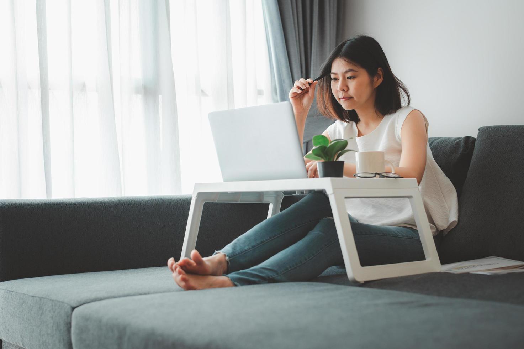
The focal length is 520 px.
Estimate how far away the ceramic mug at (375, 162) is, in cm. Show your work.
Opposite edges: (356, 171), (394, 169)
Actual size ≈ 9.7 cm
Apparent size = √((394 - 356)² + (171 - 169)²) = 38 px
Depth = focal length × actual size / apparent size = 520 × 9.7 / 38 = 132.7 cm
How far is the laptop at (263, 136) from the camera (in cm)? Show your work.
Opposite edges: (215, 150), (298, 138)
Actual size ≈ 21.6 cm
Apparent size = √((298 - 215)² + (150 - 138)²) = 84 px
Depth = focal length × actual size / apparent size = 520 × 21.6 / 84 = 133.7 cm
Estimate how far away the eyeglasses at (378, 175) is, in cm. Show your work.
Opposite edges: (354, 174), (399, 175)
Actual size ≈ 11.4 cm
Apparent size = √((399 - 354)² + (175 - 174)²) = 45 px
Depth = focal length × actual size / apparent size = 520 × 11.4 / 45 = 131.7 cm
